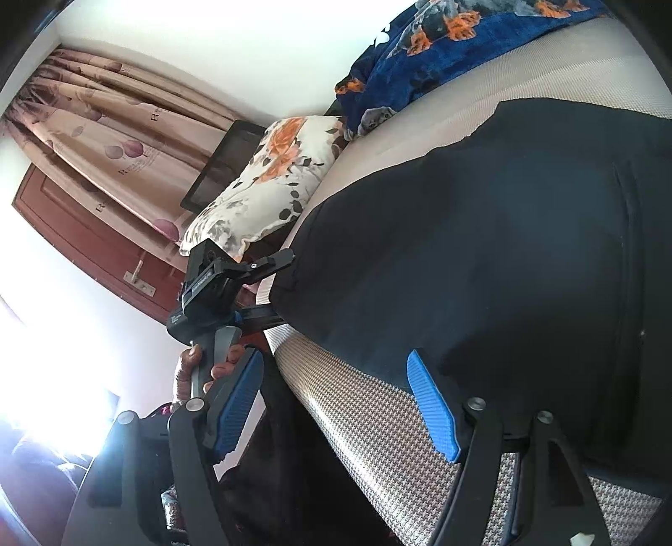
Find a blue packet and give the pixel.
Blue packet not visible.

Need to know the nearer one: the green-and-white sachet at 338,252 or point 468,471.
Green-and-white sachet not found.

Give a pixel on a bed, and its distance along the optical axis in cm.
378,420, 14.1 centimetres

